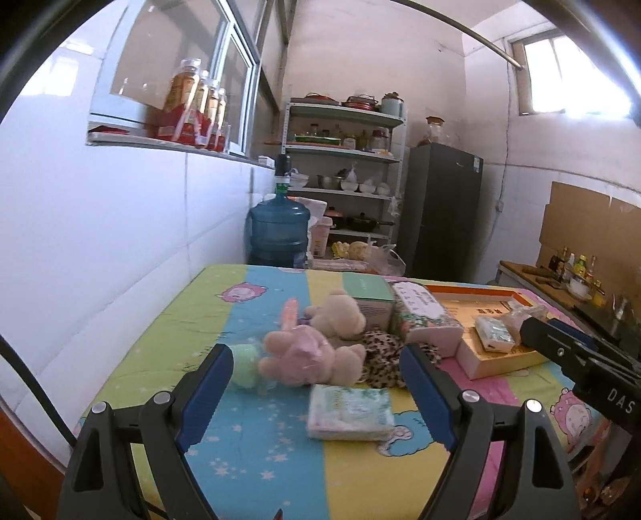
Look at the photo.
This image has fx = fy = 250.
Q1. Which is at less depth: the spot at (158,196) or the spot at (257,143)?
A) the spot at (158,196) B) the spot at (257,143)
A1. A

Q2. How far off is the spot at (482,209) from whoever took this picture?
A) 6.2 ft B) 3.5 ft
A2. A

Q3. If I drew a straight line from the spot at (358,199) to the spot at (257,143), how long would it be?
A) 2.2 ft B) 3.4 ft
A3. B

Q4. The spot at (347,391) is how far from the camera?
A) 5.2 ft B) 2.7 ft C) 1.4 ft D) 0.7 ft
A4. D

Q5. Depth to the spot at (358,199), please.
A) 7.1 ft B) 4.4 ft
A5. A

Q6. More than 10 ft between the camera and the spot at (388,177)?
A) Yes B) No
A6. B

Q7. The spot at (281,225) — depth?
A) 8.3 ft B) 3.3 ft C) 5.2 ft D) 2.1 ft
A7. B

